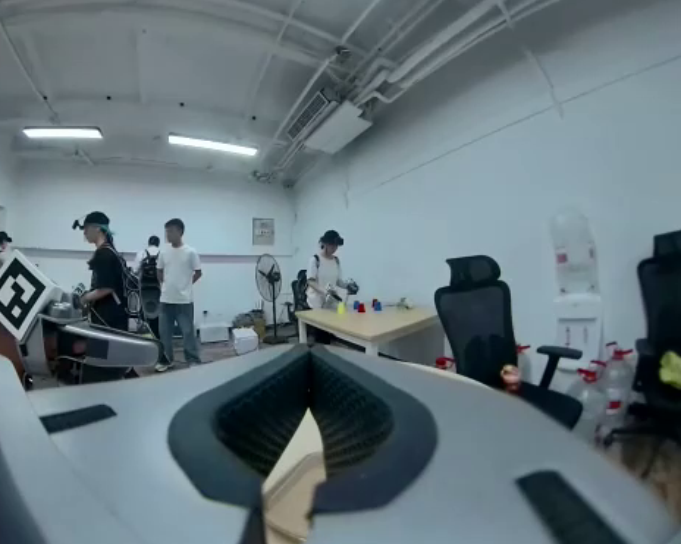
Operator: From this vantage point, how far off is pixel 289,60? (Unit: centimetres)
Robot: 174.4 centimetres
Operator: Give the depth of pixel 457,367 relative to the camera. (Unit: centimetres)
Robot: 101.6 centimetres
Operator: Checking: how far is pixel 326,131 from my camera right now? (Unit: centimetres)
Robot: 238.3 centimetres
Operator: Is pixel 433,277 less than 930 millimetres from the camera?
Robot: No
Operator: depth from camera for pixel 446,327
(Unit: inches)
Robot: 41.0 inches
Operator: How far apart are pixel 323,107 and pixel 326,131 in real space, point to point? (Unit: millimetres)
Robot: 397 millimetres
